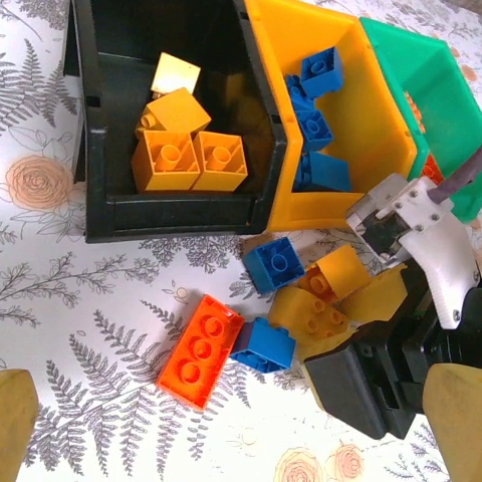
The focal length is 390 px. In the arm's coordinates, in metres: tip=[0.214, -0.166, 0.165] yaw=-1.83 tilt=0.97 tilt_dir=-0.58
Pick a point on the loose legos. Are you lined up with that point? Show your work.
Loose legos: pixel (200, 351)
Spot straight below the gripper: (115, 410)
Offset right in the image ≈ 0.048 m
Offset up in the image ≈ 0.034 m
Image right, in the arm's axes = (cos(yaw), sin(yaw)) = (cos(-1.83), sin(-1.83)) = (-0.256, -0.967)
Image up, in the arm's axes = (-sin(yaw), cos(yaw)) = (0.967, -0.256)
Move = offset right * image right + offset up * image up = 0.048 * (-0.256, -0.967) + 0.034 * (0.967, -0.256) = (0.021, -0.055) m
Goal = tip + move = (0.214, -0.166) + (0.021, -0.055) = (0.235, -0.221) m
Distance to move = sqrt(0.021^2 + (-0.055)^2) = 0.059 m
Lined up (within 0.02 m)? 0.059 >= 0.02, so no
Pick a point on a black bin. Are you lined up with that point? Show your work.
Black bin: pixel (181, 215)
Spot straight below the gripper: (115, 410)
Offset right in the image ≈ 0.021 m
Offset up in the image ≈ 0.110 m
Image right, in the arm's axes = (cos(yaw), sin(yaw)) = (cos(-1.83), sin(-1.83)) = (-0.256, -0.967)
Image up, in the arm's axes = (-sin(yaw), cos(yaw)) = (0.967, -0.256)
Move = offset right * image right + offset up * image up = 0.021 * (-0.256, -0.967) + 0.110 * (0.967, -0.256) = (0.101, -0.048) m
Goal = tip + move = (0.214, -0.166) + (0.101, -0.048) = (0.315, -0.214) m
Distance to move = sqrt(0.101^2 + (-0.048)^2) = 0.112 m
Lined up (within 0.02 m)? 0.112 >= 0.02, so no
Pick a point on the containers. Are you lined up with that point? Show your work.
Containers: pixel (319, 210)
Spot straight below the gripper: (115, 410)
Offset right in the image ≈ 0.125 m
Offset up in the image ≈ 0.136 m
Image right, in the arm's axes = (cos(yaw), sin(yaw)) = (cos(-1.83), sin(-1.83)) = (-0.256, -0.967)
Image up, in the arm's axes = (-sin(yaw), cos(yaw)) = (0.967, -0.256)
Move = offset right * image right + offset up * image up = 0.125 * (-0.256, -0.967) + 0.136 * (0.967, -0.256) = (0.100, -0.156) m
Goal = tip + move = (0.214, -0.166) + (0.100, -0.156) = (0.314, -0.322) m
Distance to move = sqrt(0.100^2 + (-0.156)^2) = 0.185 m
Lined up (within 0.02 m)? 0.185 >= 0.02, so no
